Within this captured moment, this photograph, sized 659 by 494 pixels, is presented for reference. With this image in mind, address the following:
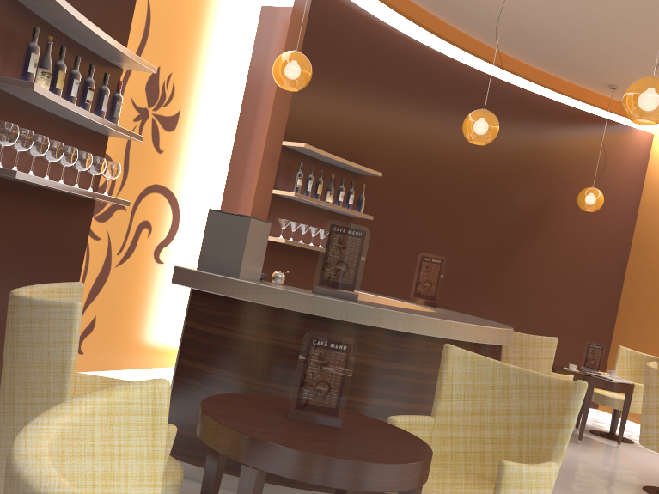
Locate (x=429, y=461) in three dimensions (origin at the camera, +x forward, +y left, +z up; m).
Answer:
(2.66, -0.35, -0.75)

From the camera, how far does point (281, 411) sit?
2.93m

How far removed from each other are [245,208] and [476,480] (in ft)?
16.3

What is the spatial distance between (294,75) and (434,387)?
2.59 metres

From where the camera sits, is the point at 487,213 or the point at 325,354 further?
the point at 487,213

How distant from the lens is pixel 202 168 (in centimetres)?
714

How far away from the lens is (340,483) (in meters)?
2.39

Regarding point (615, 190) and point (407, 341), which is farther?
point (615, 190)

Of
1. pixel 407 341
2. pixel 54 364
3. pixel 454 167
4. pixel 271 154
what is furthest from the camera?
pixel 454 167

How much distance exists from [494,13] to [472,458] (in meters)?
5.30

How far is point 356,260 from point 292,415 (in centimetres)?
152

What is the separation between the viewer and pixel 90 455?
1144mm

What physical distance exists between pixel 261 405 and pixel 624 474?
4.80 meters

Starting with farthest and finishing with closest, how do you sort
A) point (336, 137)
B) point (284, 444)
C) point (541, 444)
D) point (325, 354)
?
point (336, 137)
point (541, 444)
point (325, 354)
point (284, 444)

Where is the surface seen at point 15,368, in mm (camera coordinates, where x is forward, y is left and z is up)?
(2303, 966, -372)

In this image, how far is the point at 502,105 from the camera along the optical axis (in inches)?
358

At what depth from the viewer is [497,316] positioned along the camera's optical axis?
9.34 m

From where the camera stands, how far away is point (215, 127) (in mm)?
7219

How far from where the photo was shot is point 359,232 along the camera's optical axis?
420 centimetres

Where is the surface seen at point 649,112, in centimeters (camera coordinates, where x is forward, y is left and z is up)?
(462, -191, 80)

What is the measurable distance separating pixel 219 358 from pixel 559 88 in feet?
22.1

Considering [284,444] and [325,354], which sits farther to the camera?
[325,354]

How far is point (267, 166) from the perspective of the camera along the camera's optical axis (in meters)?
6.95
